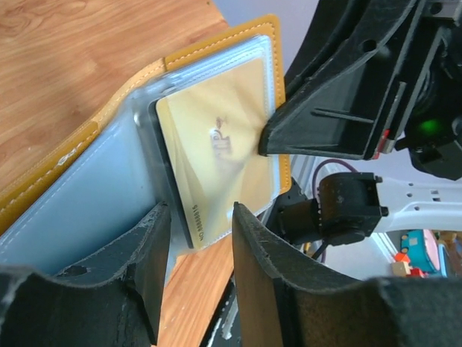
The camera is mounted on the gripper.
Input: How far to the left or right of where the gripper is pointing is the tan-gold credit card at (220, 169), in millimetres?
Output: right by 9 mm
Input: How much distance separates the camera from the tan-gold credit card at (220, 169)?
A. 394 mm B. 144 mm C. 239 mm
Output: B.
